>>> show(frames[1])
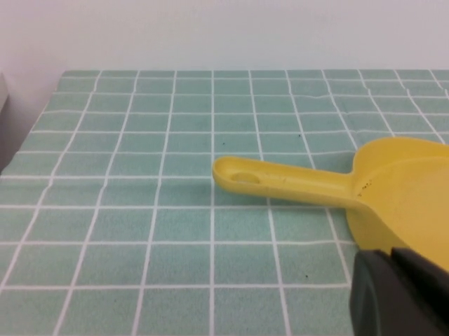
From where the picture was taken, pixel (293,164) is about 17.3 inches away.
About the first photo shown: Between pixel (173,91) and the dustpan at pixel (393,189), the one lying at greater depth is pixel (173,91).
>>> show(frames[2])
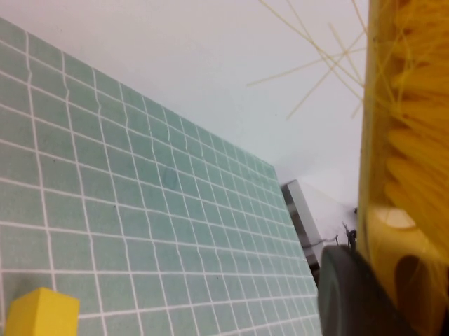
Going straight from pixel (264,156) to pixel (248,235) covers 7.7 inches.
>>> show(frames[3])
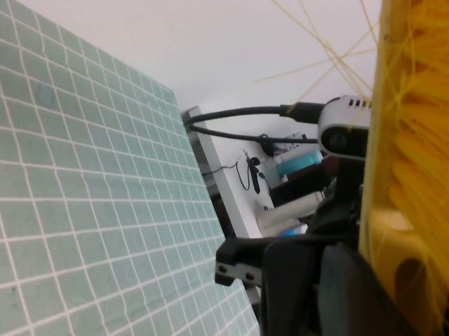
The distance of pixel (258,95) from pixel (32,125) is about 27.9 inches.
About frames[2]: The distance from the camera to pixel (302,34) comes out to 28.0 inches.
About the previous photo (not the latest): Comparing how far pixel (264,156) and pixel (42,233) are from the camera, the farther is pixel (264,156).
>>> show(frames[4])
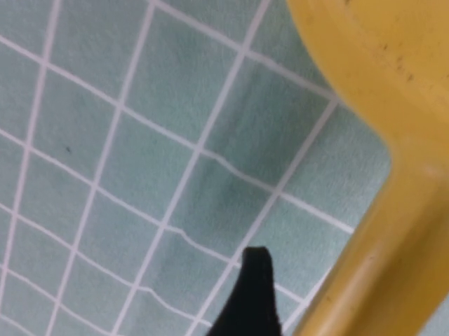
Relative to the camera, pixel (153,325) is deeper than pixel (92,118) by 1.8 inches.
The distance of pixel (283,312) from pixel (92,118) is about 5.4 inches.
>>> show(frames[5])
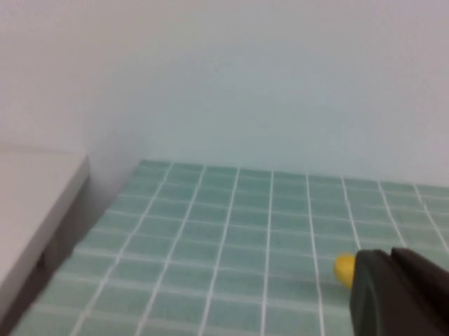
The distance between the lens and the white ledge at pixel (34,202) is 21.4 inches.
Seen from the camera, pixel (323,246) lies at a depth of 19.2 inches.
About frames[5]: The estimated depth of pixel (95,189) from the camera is 27.6 inches.
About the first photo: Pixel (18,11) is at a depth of 21.6 inches.
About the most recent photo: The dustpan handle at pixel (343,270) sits 13.6 inches from the camera.
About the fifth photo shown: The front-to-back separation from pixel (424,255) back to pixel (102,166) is 7.8 inches.
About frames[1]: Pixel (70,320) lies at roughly 11.6 inches from the camera.
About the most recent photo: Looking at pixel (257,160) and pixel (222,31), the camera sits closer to pixel (222,31).
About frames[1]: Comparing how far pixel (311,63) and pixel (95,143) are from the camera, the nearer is pixel (95,143).
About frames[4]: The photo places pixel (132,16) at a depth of 7.1 inches.
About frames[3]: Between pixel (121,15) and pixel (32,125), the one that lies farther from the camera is pixel (121,15).
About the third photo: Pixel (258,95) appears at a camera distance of 43.7 inches.
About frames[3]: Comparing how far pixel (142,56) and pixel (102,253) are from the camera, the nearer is pixel (102,253).
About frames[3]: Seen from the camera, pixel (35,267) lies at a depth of 16.1 inches.
